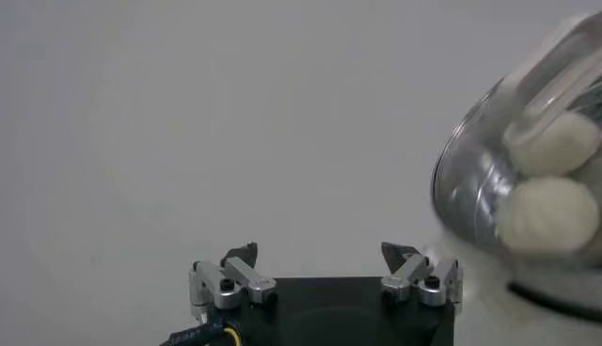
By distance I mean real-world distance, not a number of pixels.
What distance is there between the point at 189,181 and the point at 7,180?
329 millimetres

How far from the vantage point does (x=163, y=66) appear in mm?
518

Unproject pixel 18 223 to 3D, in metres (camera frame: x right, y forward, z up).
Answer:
(-0.542, 0.581, -0.090)

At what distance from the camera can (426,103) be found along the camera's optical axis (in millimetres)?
551

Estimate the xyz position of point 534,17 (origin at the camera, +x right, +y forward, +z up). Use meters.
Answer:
(0.394, 0.522, 0.271)

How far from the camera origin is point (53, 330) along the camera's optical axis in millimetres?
637

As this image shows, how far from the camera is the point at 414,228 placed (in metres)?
0.61

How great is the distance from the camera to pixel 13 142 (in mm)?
544

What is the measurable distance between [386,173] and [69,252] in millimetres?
634

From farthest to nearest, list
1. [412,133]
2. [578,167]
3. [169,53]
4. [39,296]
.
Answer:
[39,296]
[412,133]
[169,53]
[578,167]

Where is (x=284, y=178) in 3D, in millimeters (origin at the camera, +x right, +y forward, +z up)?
(-36, 578, -4)

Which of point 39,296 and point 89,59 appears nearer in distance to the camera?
point 89,59

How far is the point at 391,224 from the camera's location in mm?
605

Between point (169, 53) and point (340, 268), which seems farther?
point (340, 268)

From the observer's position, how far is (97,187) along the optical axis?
57.0 cm

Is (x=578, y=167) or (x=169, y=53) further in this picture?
(x=169, y=53)

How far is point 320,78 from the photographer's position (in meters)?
0.53

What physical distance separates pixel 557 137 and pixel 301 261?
0.46 m

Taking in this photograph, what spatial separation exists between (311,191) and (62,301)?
557 millimetres

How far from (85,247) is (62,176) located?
14.5 centimetres

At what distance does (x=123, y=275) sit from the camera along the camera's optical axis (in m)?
0.61

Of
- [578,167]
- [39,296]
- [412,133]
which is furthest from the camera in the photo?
[39,296]

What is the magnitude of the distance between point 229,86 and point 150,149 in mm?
186
